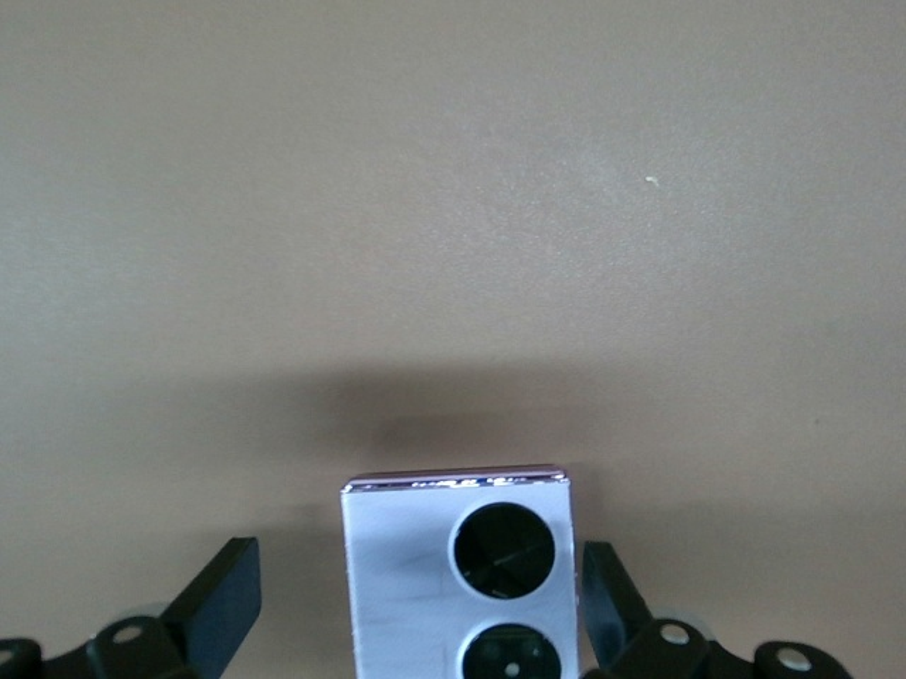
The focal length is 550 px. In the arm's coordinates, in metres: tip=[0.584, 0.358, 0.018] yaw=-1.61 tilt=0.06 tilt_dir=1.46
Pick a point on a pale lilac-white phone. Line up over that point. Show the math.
Pale lilac-white phone: pixel (411, 580)
Spot straight below the gripper: (425, 545)
Offset right in the picture ≈ -0.005 m
Offset up in the picture ≈ -0.011 m
Picture right, in the arm's axes = (cos(yaw), sin(yaw)) = (cos(-1.61), sin(-1.61)) = (-0.039, -0.999)
Picture up, in the arm's axes = (-sin(yaw), cos(yaw)) = (0.999, -0.039)
Move = offset right × picture right + offset up × picture up = -0.005 × (-0.039, -0.999) + (-0.011) × (0.999, -0.039) = (-0.011, 0.005) m
Target = tip + move = (0.584, 0.358) + (-0.011, 0.005) = (0.573, 0.363) m
Length of the move = √((-0.011)² + 0.005²) = 0.012 m
Lined up before the move (within 0.02 m)? 0.012 < 0.02, so yes
